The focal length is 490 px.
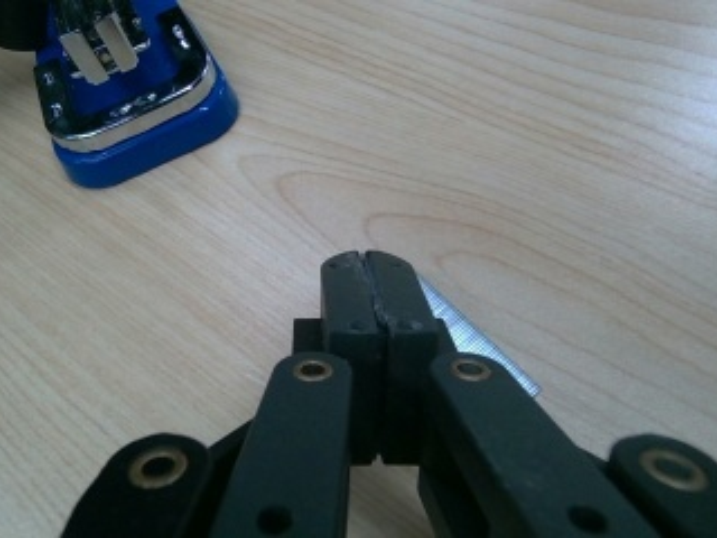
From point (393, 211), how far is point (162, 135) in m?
0.073

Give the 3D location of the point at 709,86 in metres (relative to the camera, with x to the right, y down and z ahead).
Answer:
(0.099, -0.052, 0.144)

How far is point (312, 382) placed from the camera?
68 millimetres

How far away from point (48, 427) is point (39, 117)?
115 mm

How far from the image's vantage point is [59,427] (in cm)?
10.7

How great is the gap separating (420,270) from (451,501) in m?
0.062

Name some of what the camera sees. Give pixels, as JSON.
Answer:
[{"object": "staple strip", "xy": [478, 346]}]

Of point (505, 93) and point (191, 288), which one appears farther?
point (505, 93)

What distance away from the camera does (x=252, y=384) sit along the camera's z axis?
0.359 feet

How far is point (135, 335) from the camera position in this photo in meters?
0.118

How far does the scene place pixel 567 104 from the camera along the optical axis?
14.6 centimetres

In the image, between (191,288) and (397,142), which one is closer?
(191,288)

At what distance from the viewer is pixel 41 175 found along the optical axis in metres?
0.150

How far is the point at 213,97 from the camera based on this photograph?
14.6 cm

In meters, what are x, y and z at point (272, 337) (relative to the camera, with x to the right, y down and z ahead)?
(-0.021, 0.016, 0.115)

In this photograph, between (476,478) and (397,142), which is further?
(397,142)

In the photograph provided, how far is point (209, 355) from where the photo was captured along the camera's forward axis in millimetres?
114

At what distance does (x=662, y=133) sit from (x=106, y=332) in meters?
0.156
